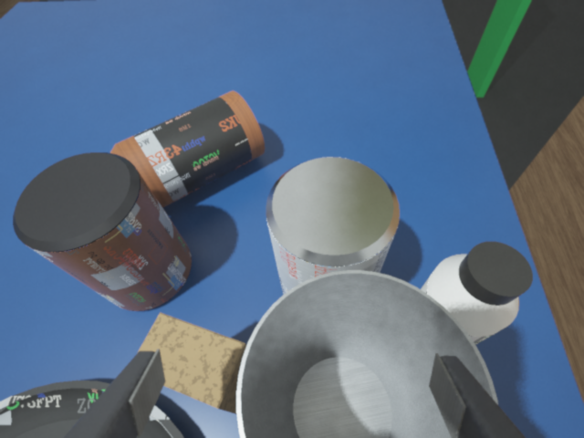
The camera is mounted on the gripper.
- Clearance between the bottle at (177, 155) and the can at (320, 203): 10 centimetres
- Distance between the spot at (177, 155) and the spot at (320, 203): 16 centimetres
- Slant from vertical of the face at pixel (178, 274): 0°
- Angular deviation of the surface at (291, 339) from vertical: 6°
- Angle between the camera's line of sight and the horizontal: 57°
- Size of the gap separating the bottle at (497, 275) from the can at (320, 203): 3 centimetres
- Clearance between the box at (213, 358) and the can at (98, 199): 5 centimetres
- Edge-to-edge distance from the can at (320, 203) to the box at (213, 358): 5 centimetres
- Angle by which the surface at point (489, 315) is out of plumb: 27°
